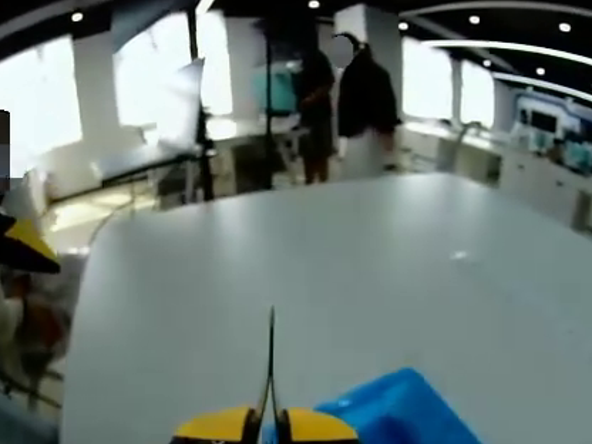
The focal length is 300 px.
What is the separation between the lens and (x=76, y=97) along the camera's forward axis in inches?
115.41

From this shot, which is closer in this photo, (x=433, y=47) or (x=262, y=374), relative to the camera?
(x=262, y=374)

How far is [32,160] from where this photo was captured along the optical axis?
287.2 cm

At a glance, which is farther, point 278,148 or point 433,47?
point 433,47

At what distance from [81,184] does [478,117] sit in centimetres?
677.0

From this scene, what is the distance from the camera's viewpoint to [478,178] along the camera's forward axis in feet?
9.019

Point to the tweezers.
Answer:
(269,366)

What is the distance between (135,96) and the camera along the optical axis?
10.821ft

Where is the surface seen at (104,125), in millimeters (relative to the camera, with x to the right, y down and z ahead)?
(-2446, -1350, 3247)

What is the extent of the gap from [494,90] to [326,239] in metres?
6.405

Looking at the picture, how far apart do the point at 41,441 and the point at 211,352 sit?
200 millimetres

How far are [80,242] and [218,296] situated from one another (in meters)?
2.531

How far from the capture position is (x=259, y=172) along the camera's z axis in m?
2.608

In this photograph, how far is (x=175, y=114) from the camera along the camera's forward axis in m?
0.797

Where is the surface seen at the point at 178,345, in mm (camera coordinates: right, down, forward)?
(-123, 129, 282)

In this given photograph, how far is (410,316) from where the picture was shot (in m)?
0.334

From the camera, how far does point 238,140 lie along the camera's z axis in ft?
6.477

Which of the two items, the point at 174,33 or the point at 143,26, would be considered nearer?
the point at 143,26
